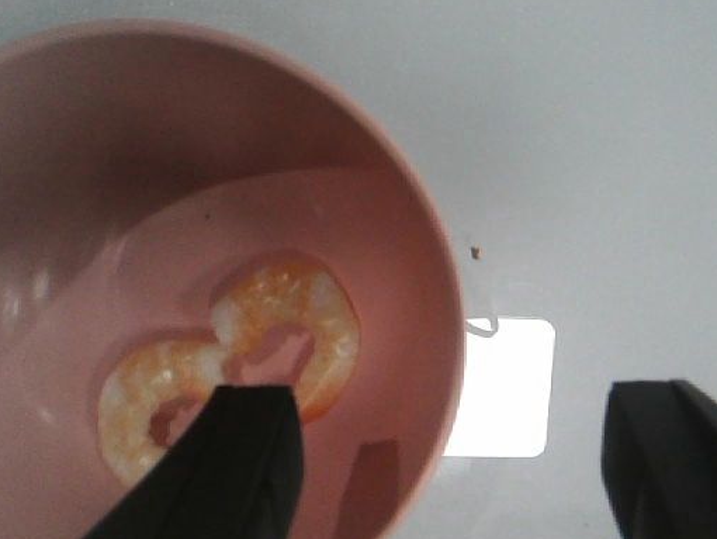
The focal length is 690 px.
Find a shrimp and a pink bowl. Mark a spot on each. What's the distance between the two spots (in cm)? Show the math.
Shrimp: pixel (162, 373), depth: about 19.2 cm
Pink bowl: pixel (168, 155), depth: about 18.4 cm
Offset across the image: about 5.9 cm
Depth offset = 19.2 - 18.4 = 0.8 cm
Distance = sqrt(offset across the image^2 + depth offset^2) = sqrt(5.9^2 + 0.8^2) = 6.0 cm
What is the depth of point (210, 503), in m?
0.083
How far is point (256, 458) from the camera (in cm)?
9.1
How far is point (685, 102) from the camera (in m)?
0.218
